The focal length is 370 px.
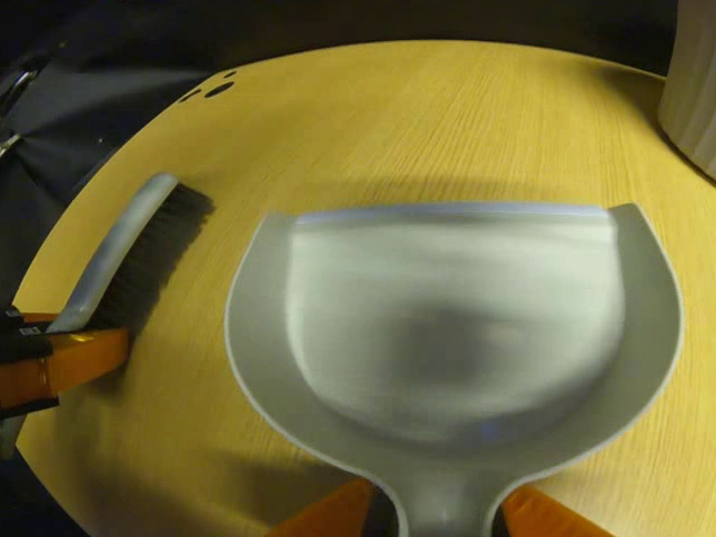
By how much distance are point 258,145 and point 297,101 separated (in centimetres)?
8.2

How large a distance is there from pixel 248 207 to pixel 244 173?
0.161ft

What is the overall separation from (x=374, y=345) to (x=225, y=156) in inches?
10.16

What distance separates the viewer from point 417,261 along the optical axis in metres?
0.171

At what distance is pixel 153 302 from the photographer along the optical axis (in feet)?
0.759

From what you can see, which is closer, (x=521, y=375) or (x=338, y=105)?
(x=521, y=375)

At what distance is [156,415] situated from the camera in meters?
0.181

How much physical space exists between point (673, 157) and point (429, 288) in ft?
0.788

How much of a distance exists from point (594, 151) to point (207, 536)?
378 mm

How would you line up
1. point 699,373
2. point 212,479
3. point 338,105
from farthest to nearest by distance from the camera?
point 338,105 → point 212,479 → point 699,373

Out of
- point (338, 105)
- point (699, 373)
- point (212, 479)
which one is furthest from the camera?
point (338, 105)

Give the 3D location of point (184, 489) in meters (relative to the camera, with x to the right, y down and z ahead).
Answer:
(-0.112, 0.136, 0.152)

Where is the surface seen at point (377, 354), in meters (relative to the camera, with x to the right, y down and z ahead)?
(0.008, 0.044, 0.157)

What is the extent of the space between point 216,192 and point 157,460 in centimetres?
22.7

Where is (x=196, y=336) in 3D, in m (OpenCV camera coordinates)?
(-0.103, 0.043, 0.203)

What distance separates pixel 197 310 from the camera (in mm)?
214

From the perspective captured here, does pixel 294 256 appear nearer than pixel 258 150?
Yes

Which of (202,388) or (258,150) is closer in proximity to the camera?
(202,388)

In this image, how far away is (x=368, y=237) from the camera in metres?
0.179

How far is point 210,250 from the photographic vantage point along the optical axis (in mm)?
240

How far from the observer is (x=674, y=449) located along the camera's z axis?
0.094m

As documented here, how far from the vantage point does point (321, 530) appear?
0.087m

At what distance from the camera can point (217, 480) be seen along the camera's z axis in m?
0.150
